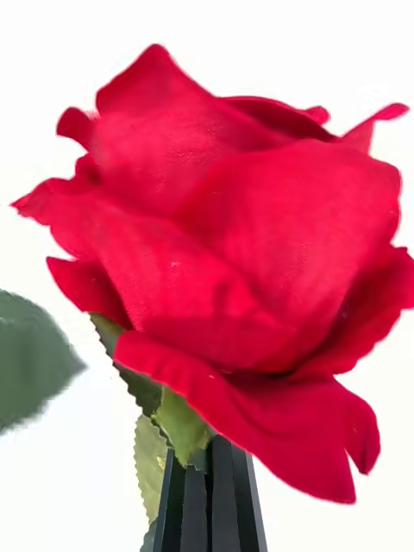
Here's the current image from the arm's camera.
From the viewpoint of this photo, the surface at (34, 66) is 227 millimeters away.
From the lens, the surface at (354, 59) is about 177 millimeters away.
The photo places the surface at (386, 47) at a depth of 173 millimeters.
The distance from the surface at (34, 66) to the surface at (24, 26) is 30 millimeters.
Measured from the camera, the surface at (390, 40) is 171 millimeters away.
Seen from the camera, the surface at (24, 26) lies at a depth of 229 millimeters.
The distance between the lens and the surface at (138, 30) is 207 millimeters.
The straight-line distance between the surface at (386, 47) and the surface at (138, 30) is 143 millimeters.
